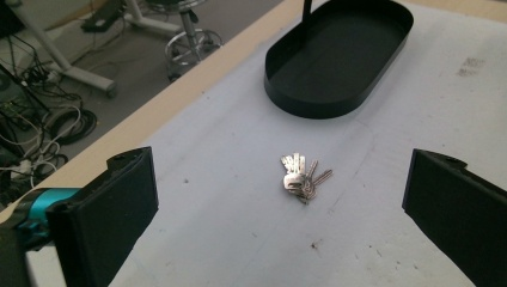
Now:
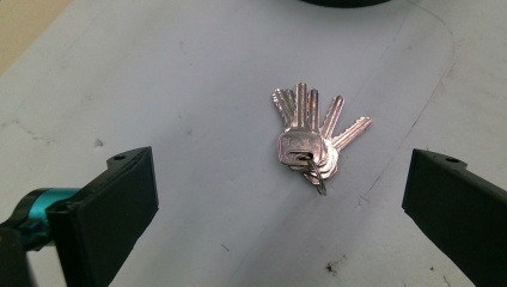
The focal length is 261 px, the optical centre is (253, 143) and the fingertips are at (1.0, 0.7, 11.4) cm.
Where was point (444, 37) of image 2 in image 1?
[368, 133]
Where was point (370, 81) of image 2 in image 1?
[331, 153]
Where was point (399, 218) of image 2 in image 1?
[351, 220]
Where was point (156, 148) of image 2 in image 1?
[217, 184]
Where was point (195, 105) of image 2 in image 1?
[239, 163]
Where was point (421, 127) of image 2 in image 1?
[359, 174]
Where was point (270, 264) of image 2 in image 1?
[279, 244]
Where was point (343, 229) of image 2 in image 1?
[320, 225]
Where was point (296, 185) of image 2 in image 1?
[293, 203]
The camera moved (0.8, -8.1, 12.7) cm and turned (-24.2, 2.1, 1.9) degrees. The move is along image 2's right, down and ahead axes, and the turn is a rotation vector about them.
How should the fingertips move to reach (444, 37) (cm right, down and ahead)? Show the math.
Match in image 1: (368, 133)
Lens distortion: small
Without the rotation = (368, 133) rotated by (24.2, -2.1, -1.9) degrees = (367, 10)
Parallax in x = 367 - 444 = -77 px
Pixels from centre = 367 - 253 = 114 px
Depth = (focal length * move right - pixels from centre * move ahead) / parallax = (261 * 0.8 - 114 * 12.7) / (-77) = (208.8 - 1447.8) / (-77) = -1239 / (-77) = 16.1 cm
Right of the camera = (x - centre x) * depth / focal length = (444 - 253) * 16.1 / 261 = 11.8 cm
Down from the camera = (y - centre y) * depth / focal length = (37 - 143) * 16.1 / 261 = -6.5 cm
Offset = (right, down, depth) - fingertips = (11.8, -6.5, 16.1) - (1.0, 0.7, 11.4) = (10.8, -7.2, 4.7) cm
Between the fingers? no
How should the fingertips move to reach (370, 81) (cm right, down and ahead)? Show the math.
Match in image 1: (331, 153)
Lens distortion: small
Without the rotation = (331, 153) rotated by (24.2, -2.1, -1.9) degrees = (325, 35)
Parallax in y = 35 - 81 = -46 px
Pixels from centre = 35 - 143 = -108 px
Depth = (focal length * move down - pixels from centre * move ahead) / parallax = (261 * (-8.1) - (-108) * 12.7) / (-46) = (-2114.1 - (-1371.6)) / (-46) = -742.5 / (-46) = 16.1 cm
Right of the camera = (x - centre x) * depth / focal length = (370 - 253) * 16.1 / 261 = 7.2 cm
Down from the camera = (y - centre y) * depth / focal length = (81 - 143) * 16.1 / 261 = -3.8 cm
Offset = (right, down, depth) - fingertips = (7.2, -3.8, 16.1) - (1.0, 0.7, 11.4) = (6.2, -4.5, 4.7) cm
Between the fingers? no
